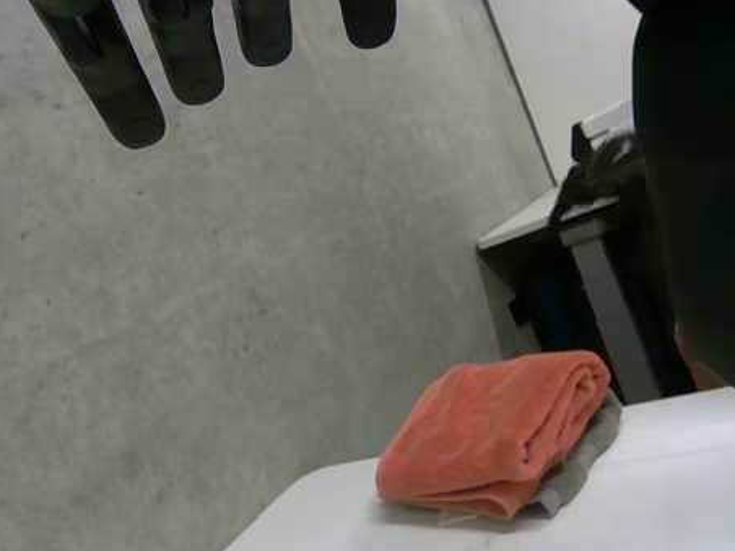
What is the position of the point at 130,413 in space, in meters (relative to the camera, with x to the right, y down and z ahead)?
(-0.280, 0.164, 0.759)

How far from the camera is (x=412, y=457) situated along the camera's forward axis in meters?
0.638

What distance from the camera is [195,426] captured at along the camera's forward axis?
0.831 m

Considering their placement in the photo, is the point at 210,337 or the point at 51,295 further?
the point at 210,337

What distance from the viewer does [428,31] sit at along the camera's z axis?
6.598 ft

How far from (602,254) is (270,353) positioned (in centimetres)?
101.3

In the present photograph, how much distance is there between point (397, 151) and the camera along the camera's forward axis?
1565 mm

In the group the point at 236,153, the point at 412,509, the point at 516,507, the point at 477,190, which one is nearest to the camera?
the point at 516,507

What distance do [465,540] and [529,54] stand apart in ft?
7.916

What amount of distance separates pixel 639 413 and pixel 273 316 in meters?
0.565

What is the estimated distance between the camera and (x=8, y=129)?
74.2 cm

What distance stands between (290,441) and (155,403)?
0.243 meters

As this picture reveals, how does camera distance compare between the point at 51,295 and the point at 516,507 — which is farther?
the point at 51,295

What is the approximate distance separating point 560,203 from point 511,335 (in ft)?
1.308

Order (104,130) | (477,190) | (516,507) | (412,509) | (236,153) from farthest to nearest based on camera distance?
(477,190), (236,153), (104,130), (412,509), (516,507)

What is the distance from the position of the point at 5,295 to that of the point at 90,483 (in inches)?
8.69

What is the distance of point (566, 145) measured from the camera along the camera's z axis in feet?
8.608

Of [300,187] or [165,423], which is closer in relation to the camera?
[165,423]

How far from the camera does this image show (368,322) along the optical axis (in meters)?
1.237

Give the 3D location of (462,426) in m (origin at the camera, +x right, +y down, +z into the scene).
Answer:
(0.094, 0.150, 0.627)

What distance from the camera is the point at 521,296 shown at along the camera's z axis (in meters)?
1.968

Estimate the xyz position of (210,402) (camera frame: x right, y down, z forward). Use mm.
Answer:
(-210, 171, 860)

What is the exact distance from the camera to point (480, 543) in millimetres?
564
